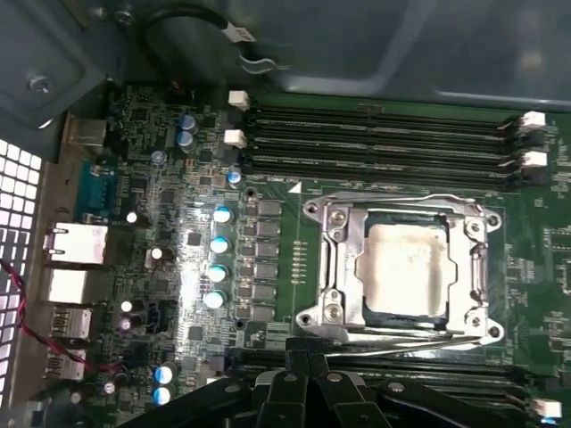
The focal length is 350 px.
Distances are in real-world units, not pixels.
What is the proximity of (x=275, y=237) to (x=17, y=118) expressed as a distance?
0.116 meters

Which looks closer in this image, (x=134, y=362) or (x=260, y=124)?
(x=134, y=362)

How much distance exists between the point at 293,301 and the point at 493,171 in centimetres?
12.7

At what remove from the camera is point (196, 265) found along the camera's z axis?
0.589 feet

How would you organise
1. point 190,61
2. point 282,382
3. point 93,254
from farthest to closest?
1. point 190,61
2. point 93,254
3. point 282,382

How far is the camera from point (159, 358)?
0.173 metres

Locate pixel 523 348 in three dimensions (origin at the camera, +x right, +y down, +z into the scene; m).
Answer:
(0.120, 0.065, 0.176)

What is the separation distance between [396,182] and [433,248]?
0.038 m

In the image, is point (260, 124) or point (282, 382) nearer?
point (282, 382)

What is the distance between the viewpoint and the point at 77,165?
16.9 cm

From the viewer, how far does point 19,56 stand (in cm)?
10.9

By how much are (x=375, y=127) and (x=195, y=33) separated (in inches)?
3.94

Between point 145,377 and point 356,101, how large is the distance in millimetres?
179

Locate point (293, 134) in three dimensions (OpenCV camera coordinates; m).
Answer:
(0.004, -0.045, 0.187)

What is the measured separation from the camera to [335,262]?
0.578ft

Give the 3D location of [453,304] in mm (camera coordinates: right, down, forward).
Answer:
(82, 42, 172)

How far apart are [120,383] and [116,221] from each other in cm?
7.9

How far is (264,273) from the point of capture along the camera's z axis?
0.570ft

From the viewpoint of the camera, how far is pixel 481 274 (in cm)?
17.6

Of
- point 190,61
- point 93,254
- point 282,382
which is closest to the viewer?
point 282,382

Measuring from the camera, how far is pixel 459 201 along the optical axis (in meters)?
0.183

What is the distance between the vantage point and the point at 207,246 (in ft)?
0.594
